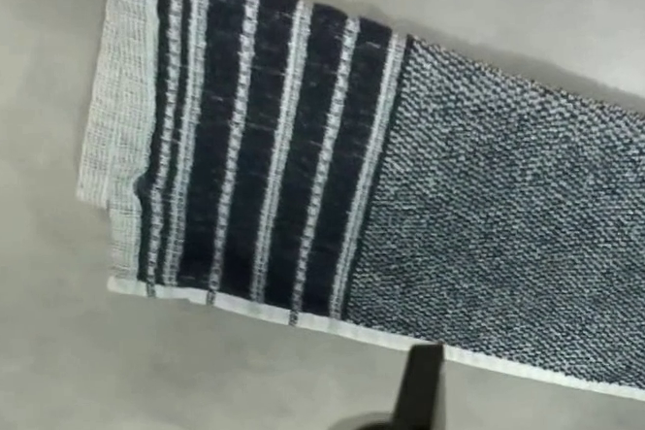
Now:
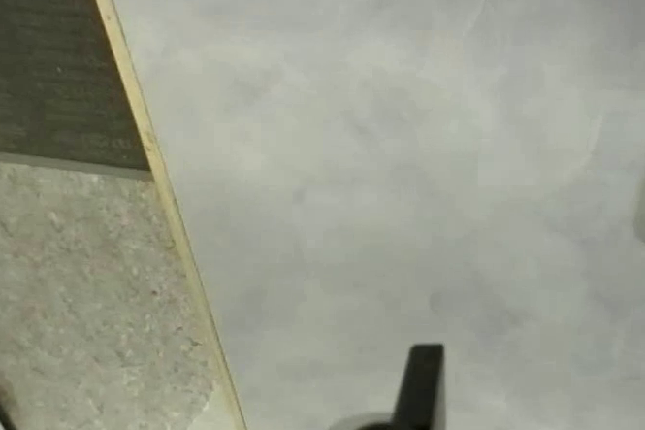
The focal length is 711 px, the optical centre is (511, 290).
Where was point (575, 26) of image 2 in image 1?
out of view
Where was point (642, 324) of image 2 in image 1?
[94, 261]
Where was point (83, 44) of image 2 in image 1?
out of view
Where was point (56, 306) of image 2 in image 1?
out of view
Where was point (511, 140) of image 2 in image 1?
out of view
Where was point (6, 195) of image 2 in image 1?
out of view
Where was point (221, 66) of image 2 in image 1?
out of view
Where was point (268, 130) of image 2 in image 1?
out of view
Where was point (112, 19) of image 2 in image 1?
out of view
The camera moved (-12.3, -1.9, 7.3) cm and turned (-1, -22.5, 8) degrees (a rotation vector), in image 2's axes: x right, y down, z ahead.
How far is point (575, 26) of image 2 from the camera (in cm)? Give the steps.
Match in image 1: out of view, so can't triangulate
Estimated depth ~ 26.8 cm
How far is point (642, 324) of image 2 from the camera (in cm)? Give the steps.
Match in image 1: (94, 261)
Lens distortion: small
With the camera's turn undone = (94, 261) rotated by (1, 22.5, -8) degrees = (411, 286)
Shift in x = 411 - 642 = -231 px
Pixels from centre = 411 - 511 = -100 px
Depth = (focal length * move right - pixels from centre * move ahead) / shift = (711 * (-12.3) - (-100) * 7.3) / (-231) = (-8745.3 - (-730)) / (-231) = -8015.3 / (-231) = 34.7 cm
